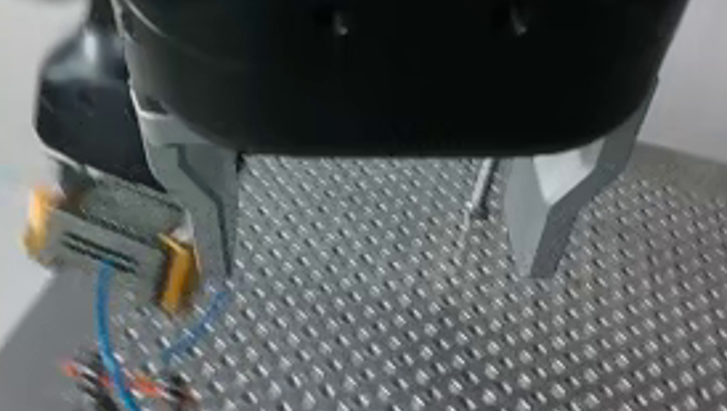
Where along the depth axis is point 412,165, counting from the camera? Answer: Roughly 649 mm
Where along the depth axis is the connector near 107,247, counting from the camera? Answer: Roughly 273 mm
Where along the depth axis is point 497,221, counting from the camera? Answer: Roughly 613 mm
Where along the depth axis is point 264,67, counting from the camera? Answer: Roughly 86 mm
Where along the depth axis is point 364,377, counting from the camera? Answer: Roughly 478 mm
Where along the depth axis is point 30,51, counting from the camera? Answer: Roughly 1390 mm
